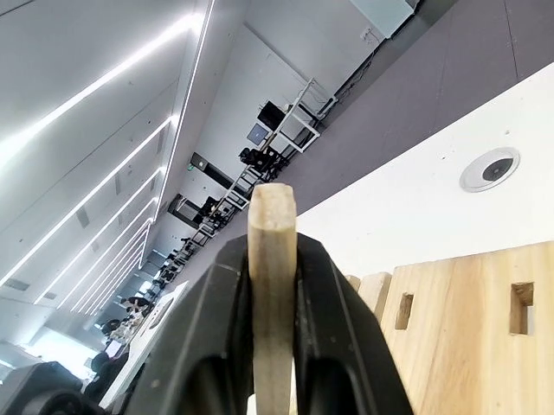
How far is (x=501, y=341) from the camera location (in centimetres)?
15.2

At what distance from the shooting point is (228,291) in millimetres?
63

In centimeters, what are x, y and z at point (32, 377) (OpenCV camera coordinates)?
(-13.7, 8.7, 14.4)

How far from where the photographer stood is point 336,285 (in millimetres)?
66

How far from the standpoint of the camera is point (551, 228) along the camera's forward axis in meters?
0.185

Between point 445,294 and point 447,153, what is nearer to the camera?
point 445,294

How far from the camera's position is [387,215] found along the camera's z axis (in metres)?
0.376

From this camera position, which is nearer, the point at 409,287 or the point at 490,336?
the point at 490,336

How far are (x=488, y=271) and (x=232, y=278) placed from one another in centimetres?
19.7

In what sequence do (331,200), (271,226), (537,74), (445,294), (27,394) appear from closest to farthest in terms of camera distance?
1. (271,226)
2. (27,394)
3. (445,294)
4. (537,74)
5. (331,200)

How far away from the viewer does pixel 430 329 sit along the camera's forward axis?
0.192 m

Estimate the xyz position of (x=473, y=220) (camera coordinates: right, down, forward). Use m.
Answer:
(0.189, -0.001, 0.252)

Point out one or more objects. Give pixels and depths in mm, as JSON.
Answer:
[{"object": "leg", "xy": [273, 251], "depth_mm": 68}]

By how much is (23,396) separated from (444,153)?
458 millimetres

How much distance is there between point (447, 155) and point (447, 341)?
261 millimetres

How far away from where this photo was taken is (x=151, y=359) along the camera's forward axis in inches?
2.14

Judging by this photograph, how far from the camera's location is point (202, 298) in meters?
0.062

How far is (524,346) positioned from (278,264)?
163mm
